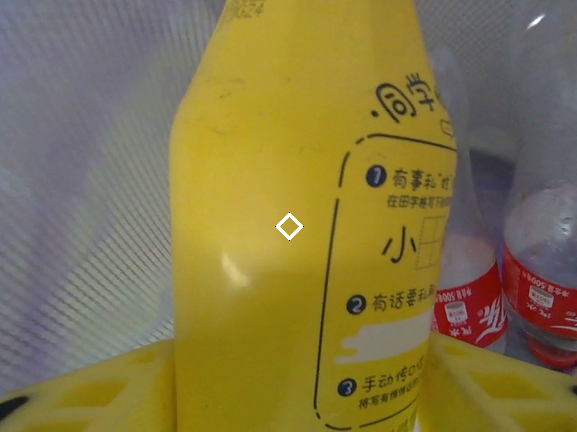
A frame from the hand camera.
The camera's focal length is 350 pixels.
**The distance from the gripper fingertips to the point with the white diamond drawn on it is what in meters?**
0.048 m

